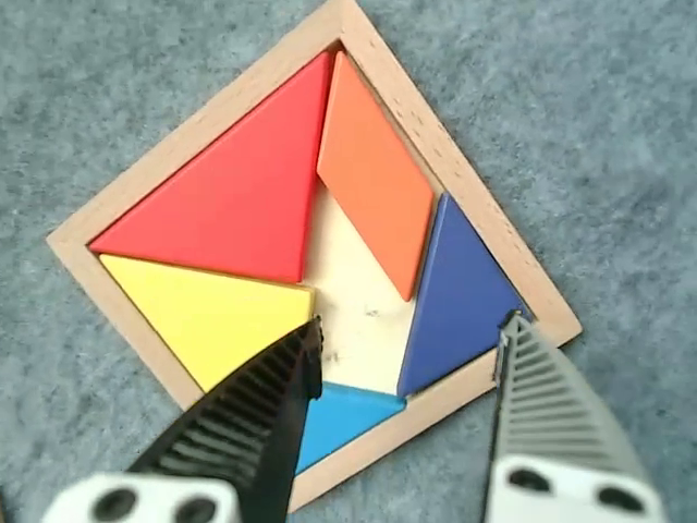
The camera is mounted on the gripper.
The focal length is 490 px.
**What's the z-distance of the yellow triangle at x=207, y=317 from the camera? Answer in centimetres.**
about 15.5cm

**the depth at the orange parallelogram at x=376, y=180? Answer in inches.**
about 5.6in

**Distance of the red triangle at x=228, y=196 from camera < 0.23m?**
yes

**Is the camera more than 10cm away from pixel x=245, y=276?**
yes

